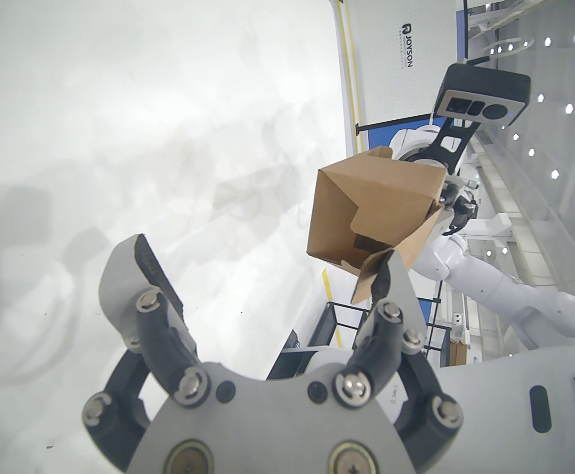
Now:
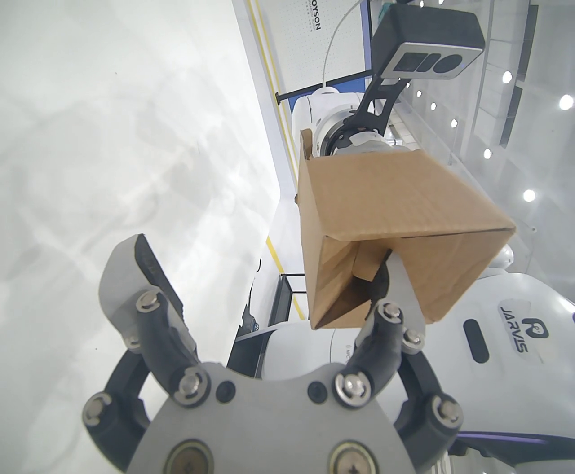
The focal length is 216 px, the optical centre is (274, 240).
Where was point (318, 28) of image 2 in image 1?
[409, 65]
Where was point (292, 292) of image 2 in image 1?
[336, 323]
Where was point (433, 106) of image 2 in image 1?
[531, 152]
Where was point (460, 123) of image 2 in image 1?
[562, 175]
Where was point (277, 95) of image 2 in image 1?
[357, 126]
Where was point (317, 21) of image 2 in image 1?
[409, 59]
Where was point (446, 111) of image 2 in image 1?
[547, 160]
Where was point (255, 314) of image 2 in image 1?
[298, 332]
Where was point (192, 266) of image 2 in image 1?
[268, 266]
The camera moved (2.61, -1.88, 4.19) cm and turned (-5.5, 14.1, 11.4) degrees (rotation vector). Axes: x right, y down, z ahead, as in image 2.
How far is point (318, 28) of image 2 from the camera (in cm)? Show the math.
Match in image 1: (409, 65)
Lens distortion: too large to triangulate
Depth by eye ≈ 211.7 cm
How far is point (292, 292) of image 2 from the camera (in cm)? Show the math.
Match in image 1: (336, 323)
Lens distortion: small
With the camera's turn undone = (336, 323) rotated by (5.5, -14.1, -11.4) degrees = (292, 289)
Disparity in y = 289 - 292 = -3 px, too small to triangulate
Depth by eye ≈ 252.6 cm
